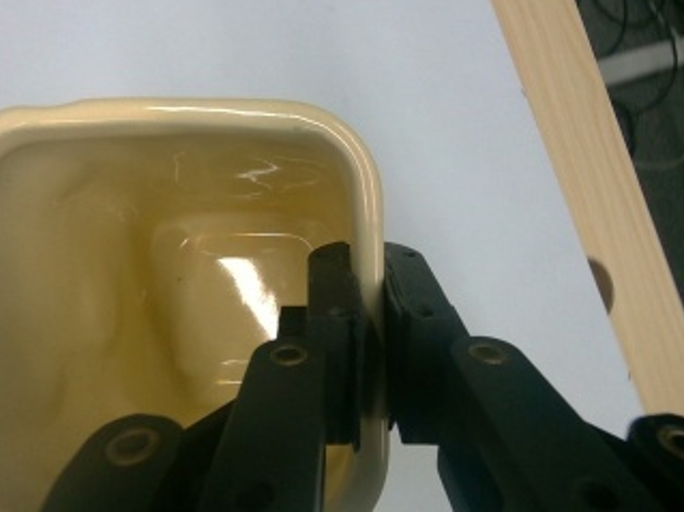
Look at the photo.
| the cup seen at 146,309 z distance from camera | 19.1 cm |
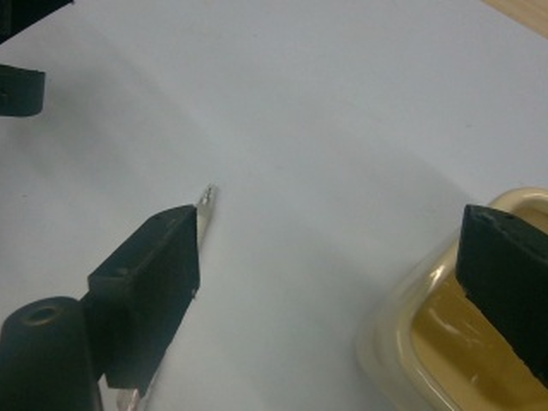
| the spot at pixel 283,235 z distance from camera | 24.1 cm |
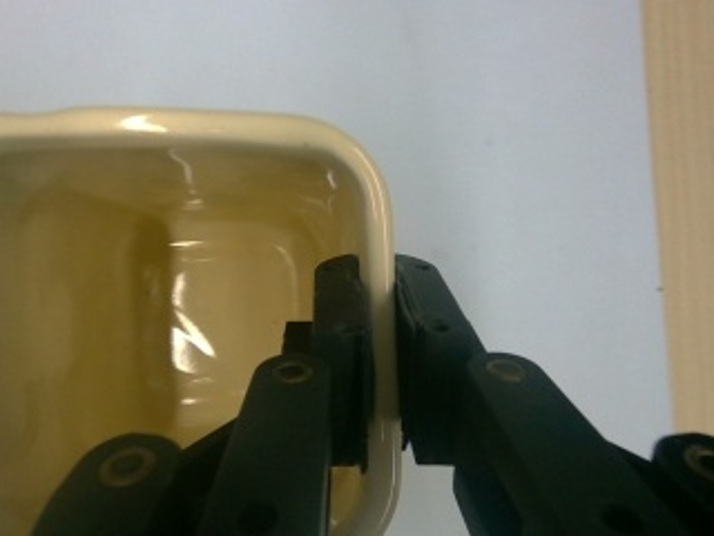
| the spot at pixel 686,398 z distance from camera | 31.0 cm |
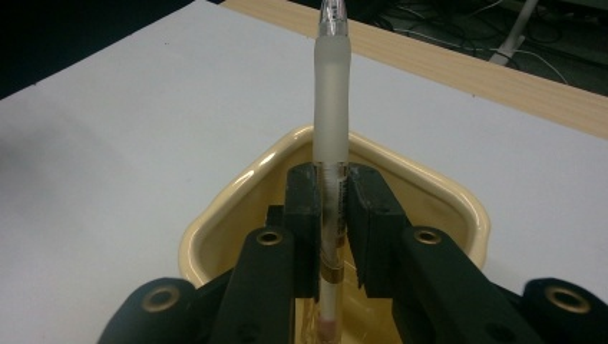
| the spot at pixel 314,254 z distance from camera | 7.9 cm |
